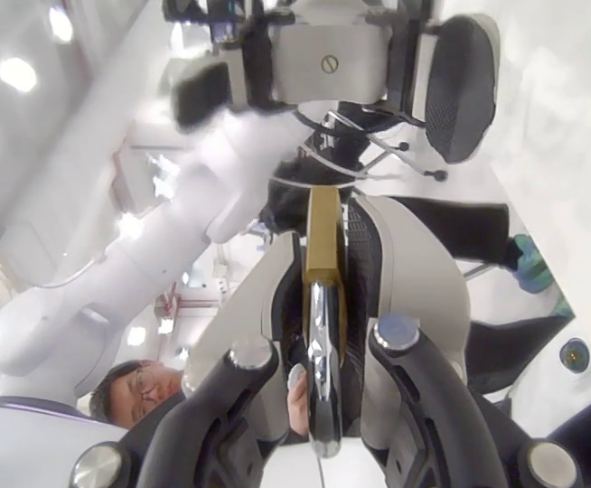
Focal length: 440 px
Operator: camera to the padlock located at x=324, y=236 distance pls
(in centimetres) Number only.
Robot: 11.1
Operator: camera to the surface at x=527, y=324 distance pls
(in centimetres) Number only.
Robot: 87.2
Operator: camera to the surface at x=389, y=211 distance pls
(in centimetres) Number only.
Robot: 11.4
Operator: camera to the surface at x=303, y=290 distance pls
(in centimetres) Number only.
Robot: 10.6
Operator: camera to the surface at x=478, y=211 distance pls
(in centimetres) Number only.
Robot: 106.7
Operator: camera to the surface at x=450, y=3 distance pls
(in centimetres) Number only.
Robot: 44.1
